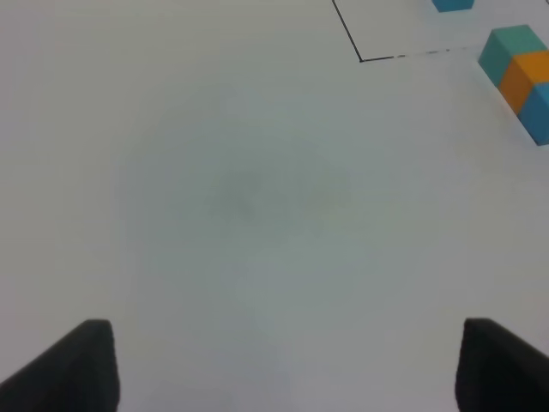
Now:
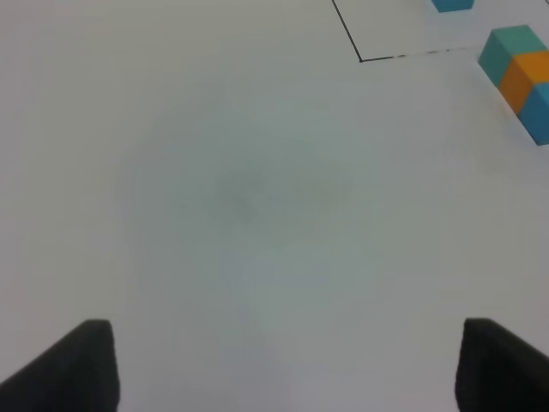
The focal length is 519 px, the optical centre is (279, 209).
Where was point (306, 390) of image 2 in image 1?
[306, 392]
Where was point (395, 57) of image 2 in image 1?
[395, 57]
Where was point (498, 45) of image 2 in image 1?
[499, 45]
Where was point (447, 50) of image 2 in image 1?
[447, 50]
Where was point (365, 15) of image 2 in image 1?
[365, 14]
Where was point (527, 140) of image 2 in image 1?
[527, 140]
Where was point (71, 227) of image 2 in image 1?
[70, 228]
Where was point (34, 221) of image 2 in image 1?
[33, 221]
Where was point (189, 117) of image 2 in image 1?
[188, 117]
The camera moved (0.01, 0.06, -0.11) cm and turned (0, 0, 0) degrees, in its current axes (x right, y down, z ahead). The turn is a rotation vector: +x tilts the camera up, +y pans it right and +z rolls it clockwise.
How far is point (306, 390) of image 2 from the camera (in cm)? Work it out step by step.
Same point in image 1: (306, 392)
Lens distortion: small
Corrected for the turn = (306, 392) rotated by (0, 0, 0) degrees = (306, 392)
Shift in y = 392 − 390 = 2 px, too small to triangulate
Estimated depth ≈ 34.2 cm
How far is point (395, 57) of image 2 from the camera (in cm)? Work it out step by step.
Same point in image 1: (395, 57)
Lens distortion: small
Corrected for the turn = (395, 57) rotated by (0, 0, 0) degrees = (395, 57)
Shift in x = 395 − 395 = 0 px, too small to triangulate
Estimated depth ≈ 55.1 cm
